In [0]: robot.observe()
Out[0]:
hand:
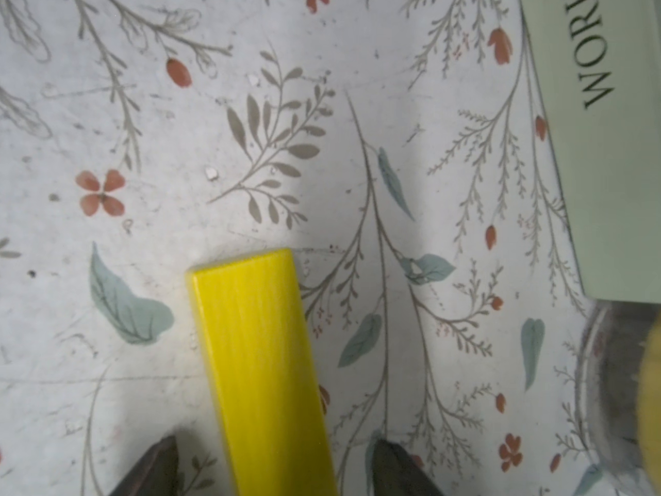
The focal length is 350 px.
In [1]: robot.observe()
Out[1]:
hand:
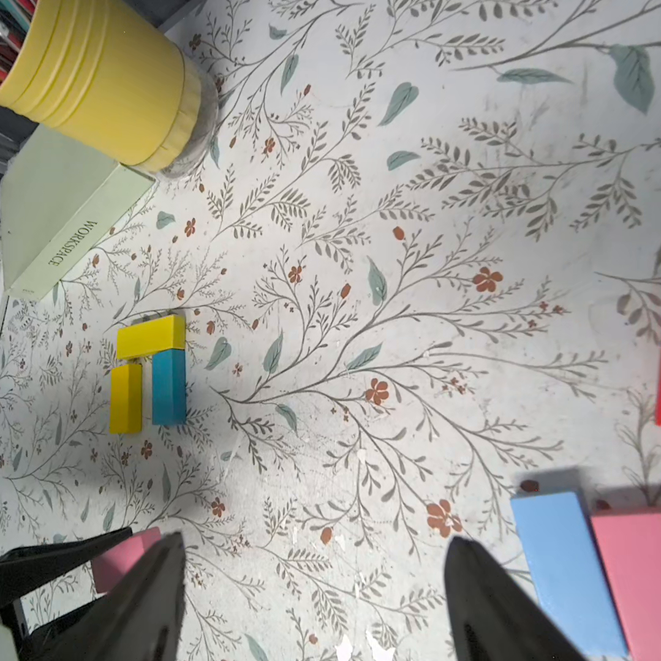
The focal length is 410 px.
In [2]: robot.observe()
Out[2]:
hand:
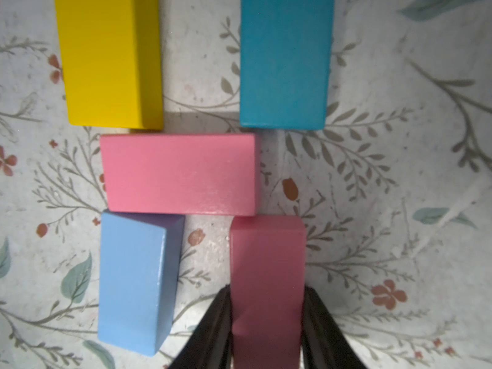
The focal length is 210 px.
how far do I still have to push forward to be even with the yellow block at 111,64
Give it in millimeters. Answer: Counting only the direction the gripper points, the yellow block at 111,64 is ahead of the jaw tips by 20 mm.
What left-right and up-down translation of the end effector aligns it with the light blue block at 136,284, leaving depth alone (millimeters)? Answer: Centering the claw on the light blue block at 136,284 means moving it 58 mm to the left and 11 mm up.
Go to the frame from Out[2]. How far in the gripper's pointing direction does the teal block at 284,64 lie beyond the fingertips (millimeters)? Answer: Counting only the direction the gripper points, the teal block at 284,64 is ahead of the jaw tips by 14 mm.
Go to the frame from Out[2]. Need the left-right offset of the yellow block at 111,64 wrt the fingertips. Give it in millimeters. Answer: The left/right displacement of the yellow block at 111,64 relative to the tool tip is 57 mm to the left.
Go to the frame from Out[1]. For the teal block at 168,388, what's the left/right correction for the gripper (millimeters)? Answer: The left-right offset of the teal block at 168,388 with respect to the end effector is 135 mm to the left.
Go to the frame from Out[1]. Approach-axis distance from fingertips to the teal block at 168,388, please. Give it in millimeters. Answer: The approach-axis offset between the TCP and the teal block at 168,388 is 235 mm.
